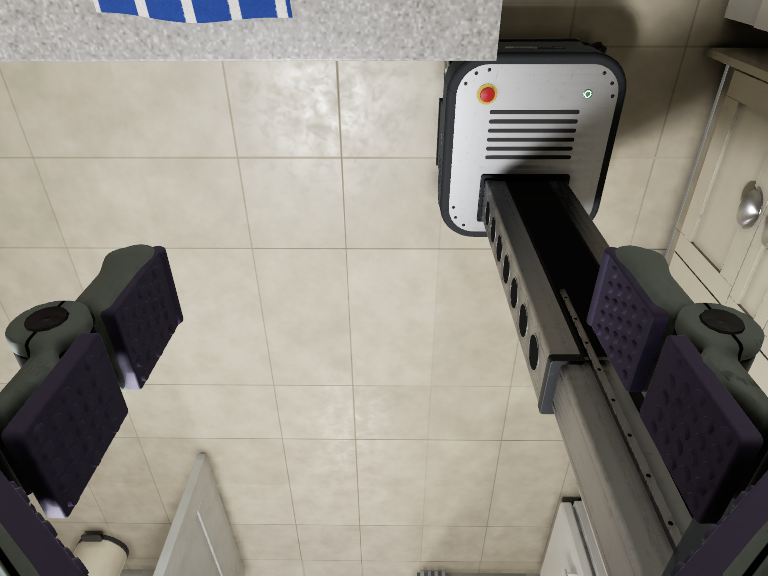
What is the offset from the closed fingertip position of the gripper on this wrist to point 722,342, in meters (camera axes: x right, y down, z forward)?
(0.062, 0.012, -0.039)

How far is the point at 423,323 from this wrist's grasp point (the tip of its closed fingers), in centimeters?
181.7

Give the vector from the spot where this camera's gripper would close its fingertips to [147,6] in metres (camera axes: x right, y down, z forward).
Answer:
(-0.248, -0.294, 0.435)

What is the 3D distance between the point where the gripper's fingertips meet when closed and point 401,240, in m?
1.630

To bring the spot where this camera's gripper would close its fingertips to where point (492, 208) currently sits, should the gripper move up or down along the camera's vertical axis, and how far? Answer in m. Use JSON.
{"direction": "up", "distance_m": 0.183}

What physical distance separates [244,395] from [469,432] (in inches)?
36.36

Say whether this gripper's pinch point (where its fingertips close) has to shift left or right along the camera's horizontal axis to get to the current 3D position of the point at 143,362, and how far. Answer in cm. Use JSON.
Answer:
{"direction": "left", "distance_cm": 5.4}

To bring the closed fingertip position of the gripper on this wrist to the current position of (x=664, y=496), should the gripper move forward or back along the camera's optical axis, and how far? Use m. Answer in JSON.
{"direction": "forward", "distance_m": 0.477}

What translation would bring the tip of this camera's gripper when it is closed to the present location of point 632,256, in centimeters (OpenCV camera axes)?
(5.7, -0.6, -1.4)

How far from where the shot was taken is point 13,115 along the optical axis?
1554 millimetres

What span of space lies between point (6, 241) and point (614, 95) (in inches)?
73.17

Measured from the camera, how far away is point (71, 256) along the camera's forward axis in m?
1.811

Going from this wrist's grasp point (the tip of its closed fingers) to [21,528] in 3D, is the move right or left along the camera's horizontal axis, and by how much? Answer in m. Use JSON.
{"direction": "left", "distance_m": 0.047}

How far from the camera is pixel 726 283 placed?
1.347 m

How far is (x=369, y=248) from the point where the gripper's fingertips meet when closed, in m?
1.645

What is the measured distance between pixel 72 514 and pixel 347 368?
1.645 m

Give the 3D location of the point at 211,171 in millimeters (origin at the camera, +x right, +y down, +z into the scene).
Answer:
(-516, -349, 1640)

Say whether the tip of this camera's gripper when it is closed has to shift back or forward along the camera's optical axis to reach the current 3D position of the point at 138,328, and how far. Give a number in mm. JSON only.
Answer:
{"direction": "back", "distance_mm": 19}

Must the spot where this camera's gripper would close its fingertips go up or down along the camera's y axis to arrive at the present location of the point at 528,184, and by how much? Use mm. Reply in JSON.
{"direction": "up", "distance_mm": 252}

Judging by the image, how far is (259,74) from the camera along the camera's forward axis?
1.483 metres
